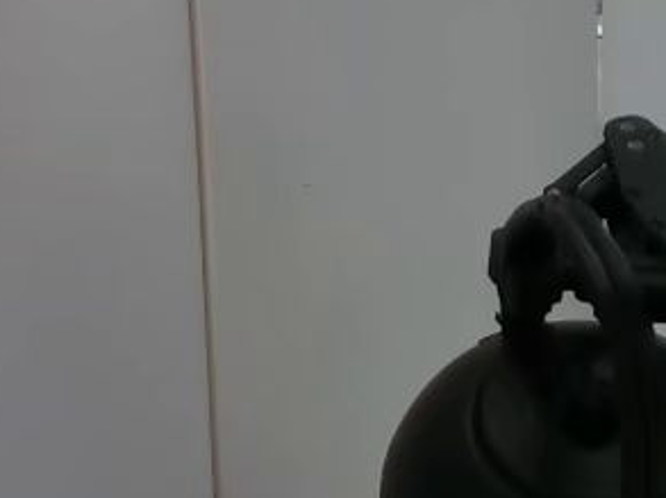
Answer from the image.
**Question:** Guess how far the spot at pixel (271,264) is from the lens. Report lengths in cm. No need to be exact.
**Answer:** It's 69 cm away.

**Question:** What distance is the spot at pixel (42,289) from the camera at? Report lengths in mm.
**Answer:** It's about 582 mm away.

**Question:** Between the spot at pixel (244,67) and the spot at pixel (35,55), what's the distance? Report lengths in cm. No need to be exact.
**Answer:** My estimate is 12 cm.

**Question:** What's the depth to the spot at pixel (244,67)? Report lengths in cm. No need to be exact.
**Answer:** Around 67 cm.

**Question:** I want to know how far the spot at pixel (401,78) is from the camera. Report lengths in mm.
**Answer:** About 774 mm.

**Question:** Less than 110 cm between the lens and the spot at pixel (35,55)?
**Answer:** yes

